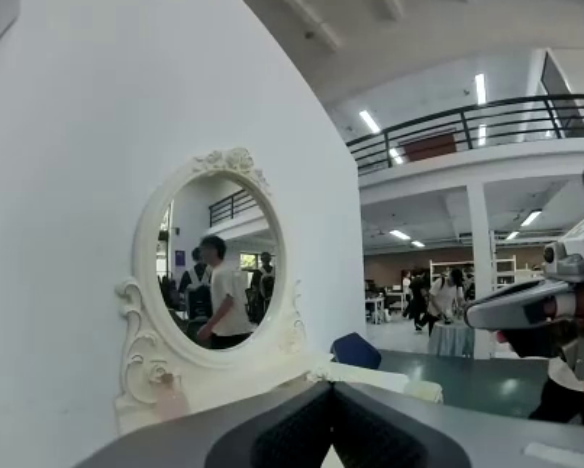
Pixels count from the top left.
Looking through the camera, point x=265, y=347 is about 2ft away.
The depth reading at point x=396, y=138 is 11ft.
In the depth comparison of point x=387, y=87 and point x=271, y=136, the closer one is point x=271, y=136.
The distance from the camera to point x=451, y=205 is 10ft.
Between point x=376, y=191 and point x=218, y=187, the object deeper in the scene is point x=376, y=191.
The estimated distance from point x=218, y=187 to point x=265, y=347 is 2ft.
